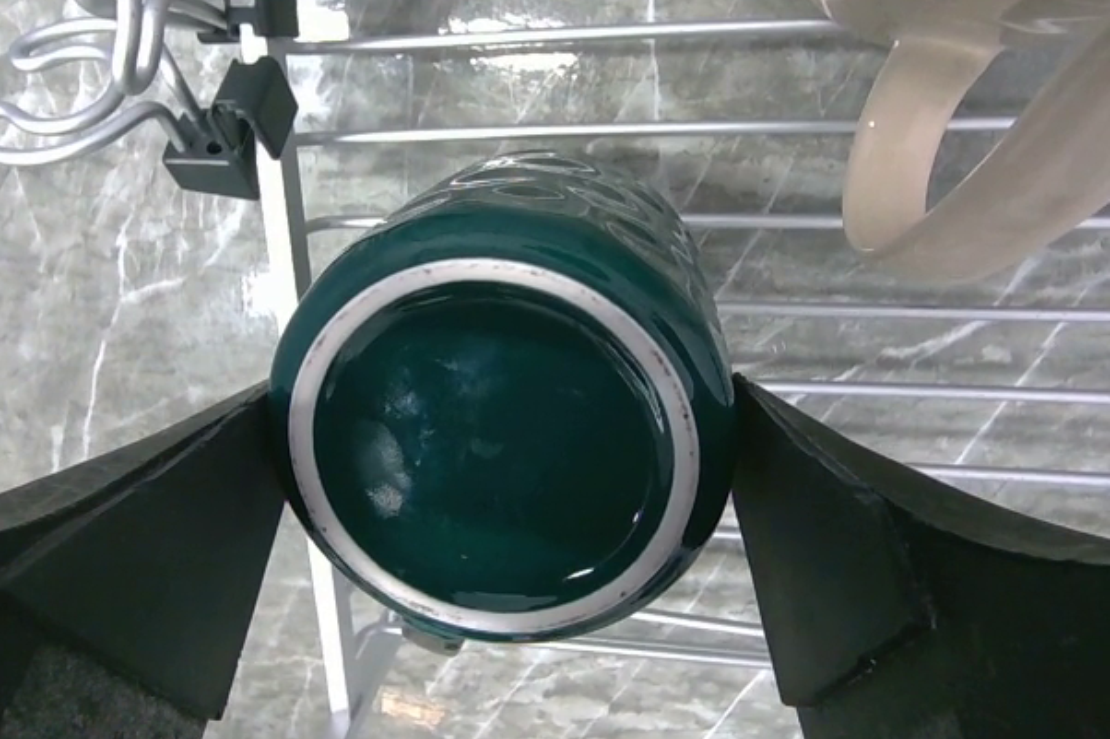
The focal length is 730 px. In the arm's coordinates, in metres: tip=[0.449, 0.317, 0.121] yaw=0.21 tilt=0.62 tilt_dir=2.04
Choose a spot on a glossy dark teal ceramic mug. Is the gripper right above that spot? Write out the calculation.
Glossy dark teal ceramic mug: at (502, 386)
Spot straight below the gripper: (507, 397)
Error right in the picture ≈ 0.006 m
Error up in the picture ≈ 0.015 m
Picture right, in the arm's axes = (cos(yaw), sin(yaw)) = (cos(0.21), sin(0.21)) = (0.978, 0.208)
Picture up, in the arm's axes = (-sin(yaw), cos(yaw)) = (-0.208, 0.978)
Move = error right · picture right + error up · picture up = 0.006 · (0.978, 0.208) + 0.015 · (-0.208, 0.978) = (0.003, 0.016) m
New position = tip + move = (0.449, 0.317) + (0.003, 0.016) = (0.452, 0.333) m
Length of the move = √(0.003² + 0.016²) = 0.016 m
Lined up (within 0.02 m)? 0.016 < 0.02, so yes
